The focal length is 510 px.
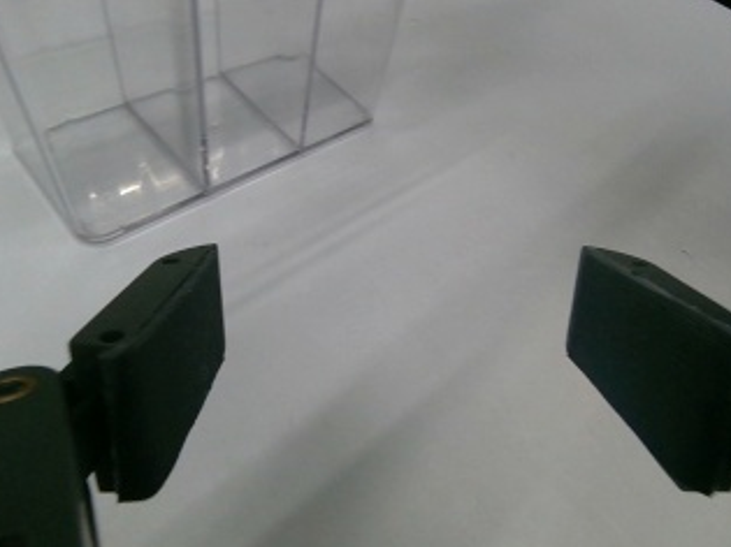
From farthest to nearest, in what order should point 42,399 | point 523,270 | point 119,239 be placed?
point 523,270 > point 119,239 > point 42,399

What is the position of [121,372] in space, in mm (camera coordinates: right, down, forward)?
(-33, 13, 67)

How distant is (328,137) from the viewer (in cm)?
20.3

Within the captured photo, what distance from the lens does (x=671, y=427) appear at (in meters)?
0.079

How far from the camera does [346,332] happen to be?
156mm

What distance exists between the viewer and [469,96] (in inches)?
9.81

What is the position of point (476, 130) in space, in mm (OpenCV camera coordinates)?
(51, -66, 233)

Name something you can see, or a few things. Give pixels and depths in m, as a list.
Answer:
- white tabletop (474, 205): 0.202 m

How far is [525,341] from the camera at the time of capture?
0.550 feet

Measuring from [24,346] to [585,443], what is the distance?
162 millimetres

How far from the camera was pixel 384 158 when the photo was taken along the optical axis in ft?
0.683

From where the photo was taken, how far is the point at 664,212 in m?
0.225

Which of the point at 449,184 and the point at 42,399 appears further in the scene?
the point at 449,184

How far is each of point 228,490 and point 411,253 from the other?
97 millimetres

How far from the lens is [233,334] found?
0.488 ft

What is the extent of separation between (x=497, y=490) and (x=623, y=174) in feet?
0.550

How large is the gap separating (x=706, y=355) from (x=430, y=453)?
8.3 cm

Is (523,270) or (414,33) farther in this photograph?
(414,33)
